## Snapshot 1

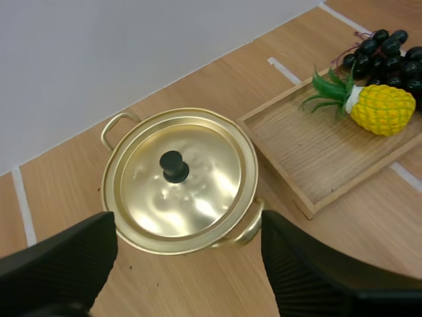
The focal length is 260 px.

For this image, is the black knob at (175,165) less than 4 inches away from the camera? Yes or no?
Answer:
No.
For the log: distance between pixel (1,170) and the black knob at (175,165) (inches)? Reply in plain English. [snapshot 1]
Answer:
Roughly 12.7 inches.
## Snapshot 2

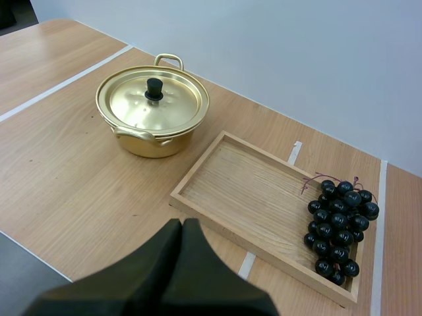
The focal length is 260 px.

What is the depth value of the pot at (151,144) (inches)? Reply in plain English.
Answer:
13.9 inches.
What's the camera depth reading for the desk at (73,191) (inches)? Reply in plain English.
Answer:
13.8 inches.
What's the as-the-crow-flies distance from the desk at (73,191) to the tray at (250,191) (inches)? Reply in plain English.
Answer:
~10.0 inches
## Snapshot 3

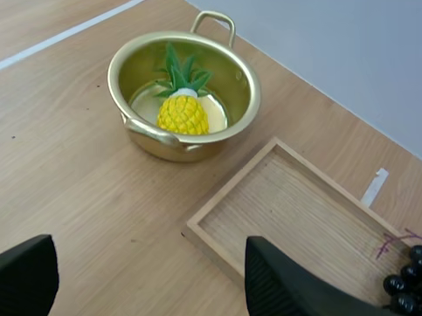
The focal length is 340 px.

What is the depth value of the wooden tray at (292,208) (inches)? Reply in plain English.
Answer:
The camera is 14.9 inches from the wooden tray at (292,208).
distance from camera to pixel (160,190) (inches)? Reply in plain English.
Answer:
Around 14.3 inches.
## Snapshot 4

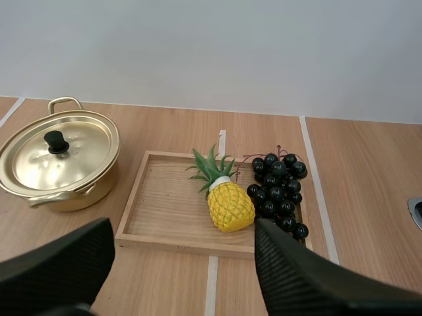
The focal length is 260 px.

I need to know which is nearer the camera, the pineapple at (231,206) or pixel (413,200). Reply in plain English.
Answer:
The pineapple at (231,206), I think.
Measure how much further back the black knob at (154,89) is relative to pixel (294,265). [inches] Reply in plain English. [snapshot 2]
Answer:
2.4 inches more distance.
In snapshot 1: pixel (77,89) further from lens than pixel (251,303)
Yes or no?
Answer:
Yes.
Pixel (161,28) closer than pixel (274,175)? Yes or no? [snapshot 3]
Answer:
No.
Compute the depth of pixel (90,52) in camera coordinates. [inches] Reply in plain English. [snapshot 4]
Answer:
About 18.4 inches.
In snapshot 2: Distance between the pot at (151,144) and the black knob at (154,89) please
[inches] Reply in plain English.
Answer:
Straight line: 3.3 inches.
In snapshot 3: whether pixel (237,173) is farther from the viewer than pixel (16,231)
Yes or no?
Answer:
Yes.
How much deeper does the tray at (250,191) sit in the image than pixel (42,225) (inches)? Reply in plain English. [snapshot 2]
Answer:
My estimate is 2.9 inches.
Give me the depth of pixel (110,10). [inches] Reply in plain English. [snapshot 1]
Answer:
Looks like 12.2 inches.
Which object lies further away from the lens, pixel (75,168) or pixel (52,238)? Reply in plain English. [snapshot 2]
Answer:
Pixel (75,168) sits farther back.
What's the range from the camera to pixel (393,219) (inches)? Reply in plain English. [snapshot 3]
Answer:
Around 16.1 inches.
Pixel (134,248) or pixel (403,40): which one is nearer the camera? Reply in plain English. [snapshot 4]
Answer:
Looks like pixel (134,248).
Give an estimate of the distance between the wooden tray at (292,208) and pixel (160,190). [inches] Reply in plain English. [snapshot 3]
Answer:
I get 5.7 inches.
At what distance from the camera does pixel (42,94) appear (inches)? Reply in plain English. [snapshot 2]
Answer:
Estimated at 18.1 inches.
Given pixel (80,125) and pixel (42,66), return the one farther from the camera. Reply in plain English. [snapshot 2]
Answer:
Pixel (42,66) is the farther one.
